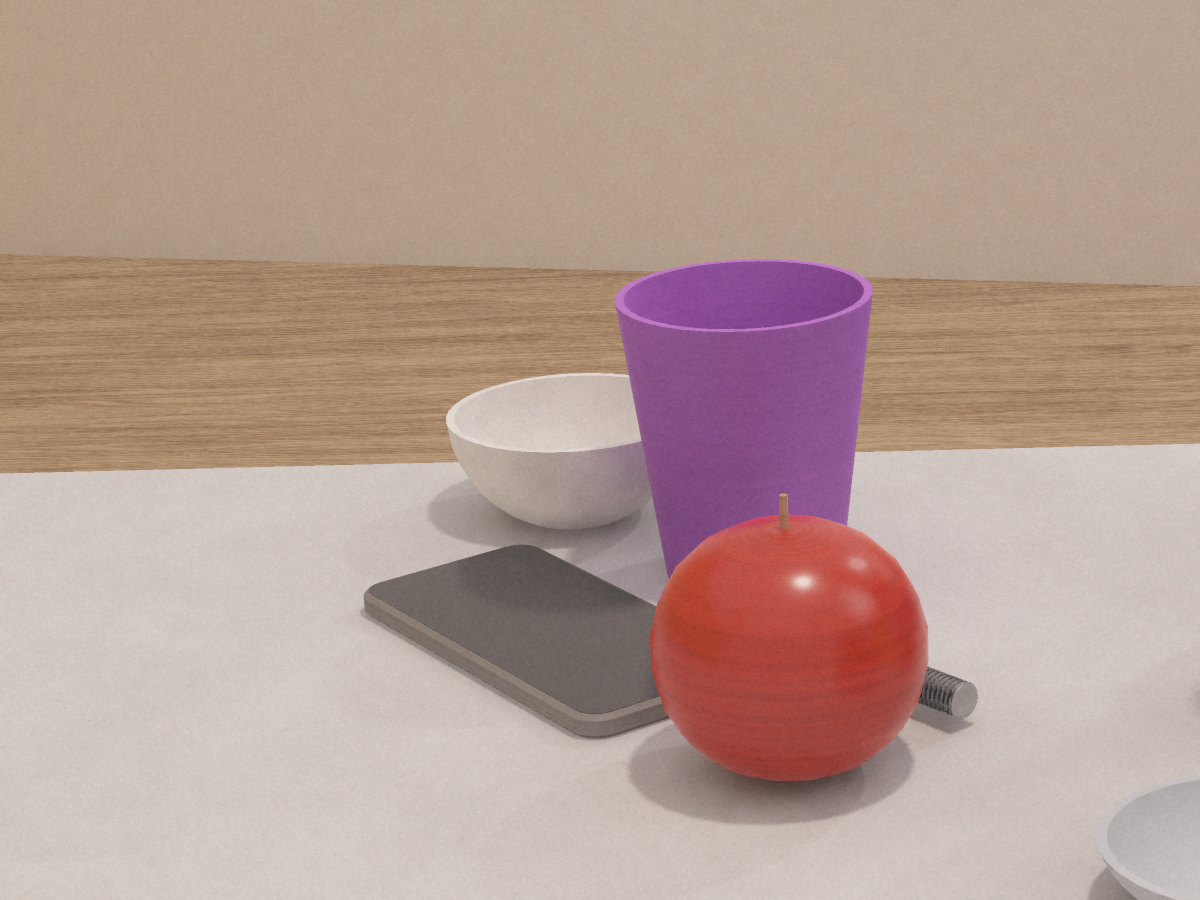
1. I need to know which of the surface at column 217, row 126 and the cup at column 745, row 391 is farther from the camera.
surface at column 217, row 126
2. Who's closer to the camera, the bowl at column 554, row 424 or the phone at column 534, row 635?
phone
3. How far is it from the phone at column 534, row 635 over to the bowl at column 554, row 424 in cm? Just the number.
17.9
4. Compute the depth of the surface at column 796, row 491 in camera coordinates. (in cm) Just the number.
103.5
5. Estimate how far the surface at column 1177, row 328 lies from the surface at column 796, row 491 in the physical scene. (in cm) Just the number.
258.6
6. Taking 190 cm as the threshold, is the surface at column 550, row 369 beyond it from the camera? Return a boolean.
true
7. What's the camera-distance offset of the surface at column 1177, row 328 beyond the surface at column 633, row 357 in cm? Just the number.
250.9
